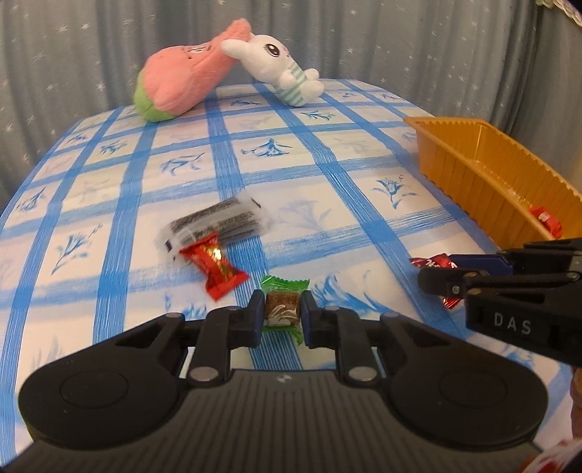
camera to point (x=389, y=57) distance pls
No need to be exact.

Approximately 68 centimeters.

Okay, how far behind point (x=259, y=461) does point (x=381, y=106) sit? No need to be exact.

Approximately 46 centimeters.

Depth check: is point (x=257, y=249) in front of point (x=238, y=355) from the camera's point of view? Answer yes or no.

No.

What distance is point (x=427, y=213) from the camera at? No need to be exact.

Approximately 26 centimeters.

